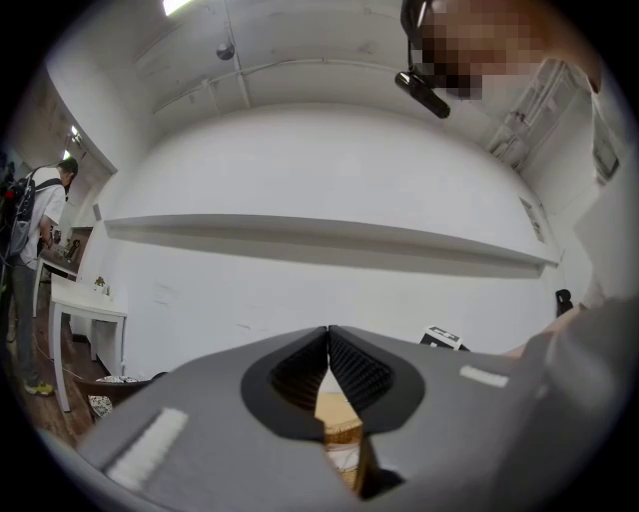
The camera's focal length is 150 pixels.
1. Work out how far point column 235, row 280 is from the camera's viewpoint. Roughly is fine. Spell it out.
twenty-seven inches
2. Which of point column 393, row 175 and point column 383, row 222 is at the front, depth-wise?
point column 383, row 222
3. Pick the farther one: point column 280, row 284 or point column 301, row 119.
point column 301, row 119
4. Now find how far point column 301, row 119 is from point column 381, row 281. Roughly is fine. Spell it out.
fifty-five inches
